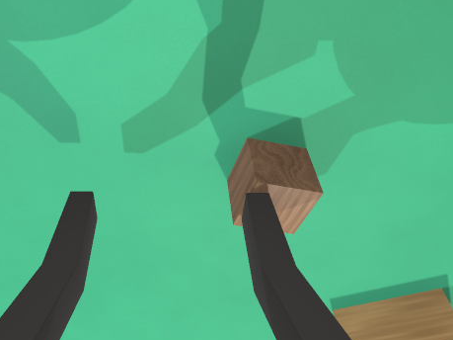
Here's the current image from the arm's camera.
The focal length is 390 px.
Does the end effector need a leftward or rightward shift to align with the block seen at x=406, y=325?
right
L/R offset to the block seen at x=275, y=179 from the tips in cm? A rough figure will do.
right by 3
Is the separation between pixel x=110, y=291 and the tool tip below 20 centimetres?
Yes
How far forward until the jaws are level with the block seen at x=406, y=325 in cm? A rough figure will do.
1
